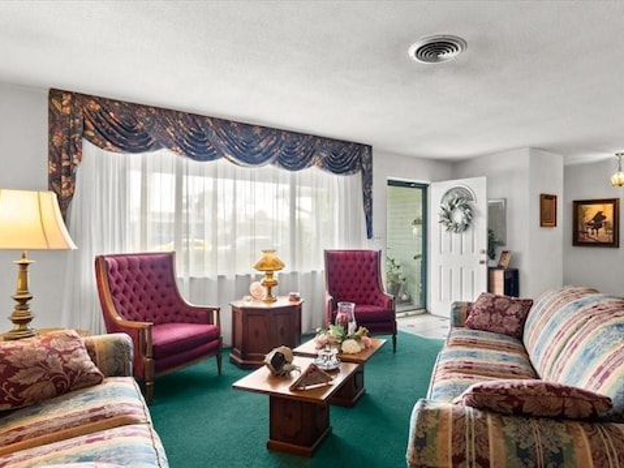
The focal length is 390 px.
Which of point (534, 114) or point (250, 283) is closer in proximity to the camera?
point (534, 114)

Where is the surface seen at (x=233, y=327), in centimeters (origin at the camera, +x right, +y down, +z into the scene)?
(-73, 90, 383)

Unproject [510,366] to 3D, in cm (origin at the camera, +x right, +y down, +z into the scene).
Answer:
(113, 76, 211)

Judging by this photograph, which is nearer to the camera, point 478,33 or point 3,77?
point 478,33

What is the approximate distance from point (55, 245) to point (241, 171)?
219cm

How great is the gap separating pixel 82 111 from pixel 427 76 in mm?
2796

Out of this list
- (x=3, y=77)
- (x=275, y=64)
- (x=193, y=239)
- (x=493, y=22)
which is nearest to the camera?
(x=493, y=22)

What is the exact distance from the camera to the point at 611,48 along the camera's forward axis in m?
2.20

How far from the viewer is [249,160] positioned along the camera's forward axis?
13.7 ft

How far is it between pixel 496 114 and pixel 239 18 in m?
2.59

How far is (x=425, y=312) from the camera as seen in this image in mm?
5799

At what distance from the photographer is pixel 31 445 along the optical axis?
5.10ft

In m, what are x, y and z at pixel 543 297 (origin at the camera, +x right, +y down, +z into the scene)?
(1.65, 0.46, 2.62)

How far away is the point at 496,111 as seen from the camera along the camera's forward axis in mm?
3478

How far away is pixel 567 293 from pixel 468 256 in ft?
9.29

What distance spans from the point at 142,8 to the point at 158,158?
1951mm

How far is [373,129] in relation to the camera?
4.24m

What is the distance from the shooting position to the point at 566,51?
226 centimetres

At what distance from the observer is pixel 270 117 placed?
12.9 feet

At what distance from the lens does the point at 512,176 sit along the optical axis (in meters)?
5.20

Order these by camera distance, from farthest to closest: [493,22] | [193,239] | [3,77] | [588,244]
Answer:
[588,244] > [193,239] > [3,77] > [493,22]

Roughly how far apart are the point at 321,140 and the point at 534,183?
2.98 m

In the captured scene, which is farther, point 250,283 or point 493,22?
point 250,283
